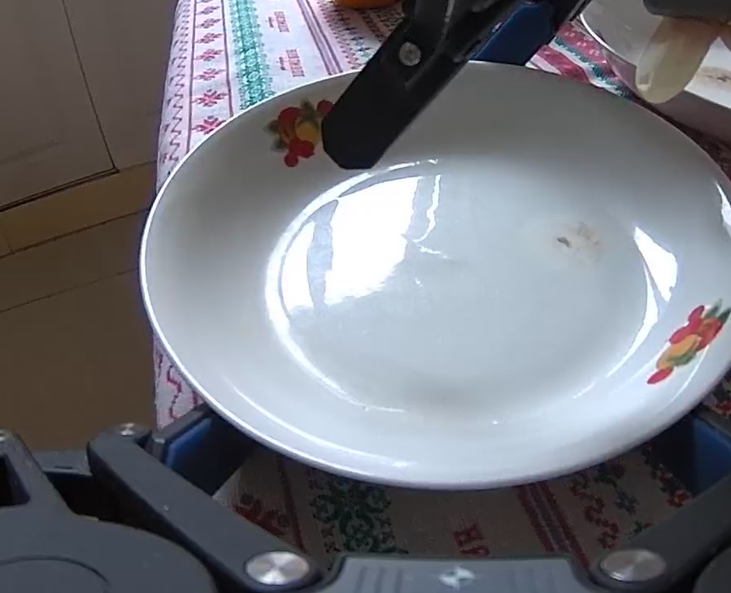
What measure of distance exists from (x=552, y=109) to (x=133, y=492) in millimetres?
188

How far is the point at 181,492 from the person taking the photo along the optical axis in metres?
0.082

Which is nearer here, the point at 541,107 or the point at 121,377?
the point at 541,107

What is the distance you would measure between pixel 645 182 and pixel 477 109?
0.070m

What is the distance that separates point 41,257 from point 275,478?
1.145 meters

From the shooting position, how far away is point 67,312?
100.0 cm

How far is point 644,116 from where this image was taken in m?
0.184

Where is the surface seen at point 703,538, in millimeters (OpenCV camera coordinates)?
(41, 31, 63)

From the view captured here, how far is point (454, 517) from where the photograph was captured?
0.137 meters

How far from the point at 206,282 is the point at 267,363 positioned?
0.031 meters

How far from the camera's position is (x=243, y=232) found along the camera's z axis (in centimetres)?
18.7

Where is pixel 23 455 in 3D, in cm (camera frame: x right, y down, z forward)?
(-5.6, 2.6, 8.4)

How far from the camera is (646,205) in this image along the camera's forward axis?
0.586ft

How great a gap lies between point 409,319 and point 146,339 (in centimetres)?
86.3

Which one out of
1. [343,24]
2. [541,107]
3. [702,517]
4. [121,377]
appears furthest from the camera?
[121,377]

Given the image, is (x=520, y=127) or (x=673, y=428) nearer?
(x=673, y=428)

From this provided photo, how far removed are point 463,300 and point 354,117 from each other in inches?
2.41

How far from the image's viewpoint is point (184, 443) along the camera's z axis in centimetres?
10.9

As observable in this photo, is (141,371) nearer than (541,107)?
No

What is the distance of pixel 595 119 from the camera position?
19.6 centimetres

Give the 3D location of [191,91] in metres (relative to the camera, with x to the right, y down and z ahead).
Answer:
(-0.095, -0.106, 0.301)

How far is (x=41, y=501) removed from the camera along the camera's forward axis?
73 millimetres

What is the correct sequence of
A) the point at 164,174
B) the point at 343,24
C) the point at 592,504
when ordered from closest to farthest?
the point at 592,504 < the point at 164,174 < the point at 343,24
